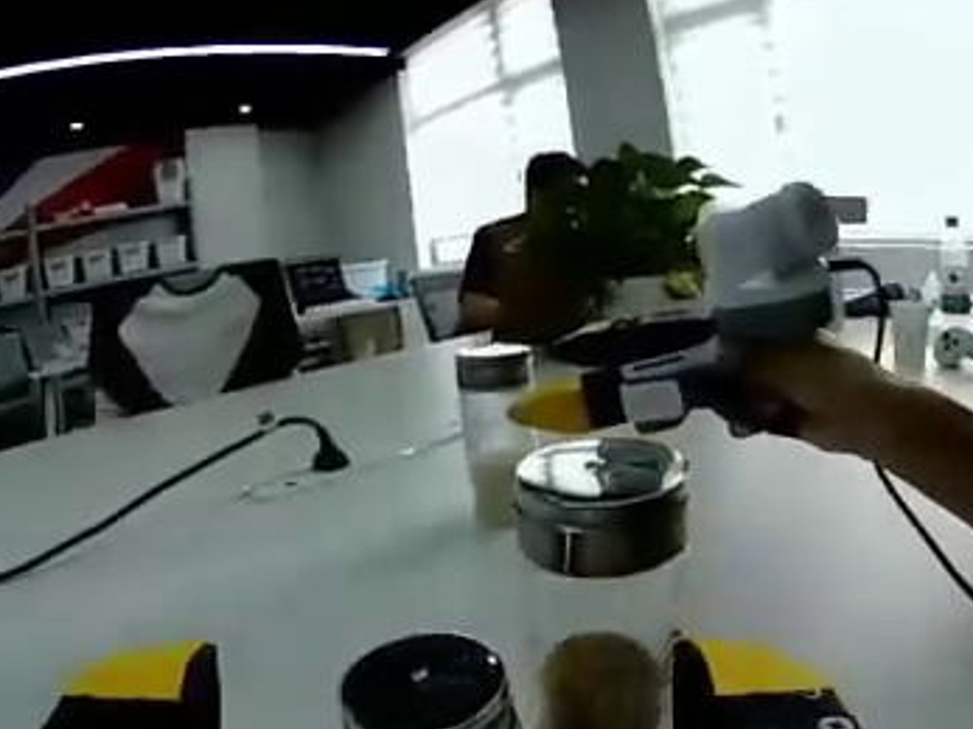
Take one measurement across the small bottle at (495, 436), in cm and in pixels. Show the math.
Actual size ≈ 4.7 cm
Endpoints: (464, 440), (530, 433)
Size in pixels = √((530 - 464)² + (440 - 433)²) = 66 px
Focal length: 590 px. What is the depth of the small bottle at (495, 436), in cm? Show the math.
Depth = focal length × actual size / size in pixels = 590 × 4.7 / 66 = 42.0 cm
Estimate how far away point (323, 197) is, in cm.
536.7
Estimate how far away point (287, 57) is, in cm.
426.5
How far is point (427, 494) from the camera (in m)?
0.491
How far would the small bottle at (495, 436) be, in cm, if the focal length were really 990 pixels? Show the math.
Depth = focal length × actual size / size in pixels = 990 × 4.7 / 66 = 70.5 cm
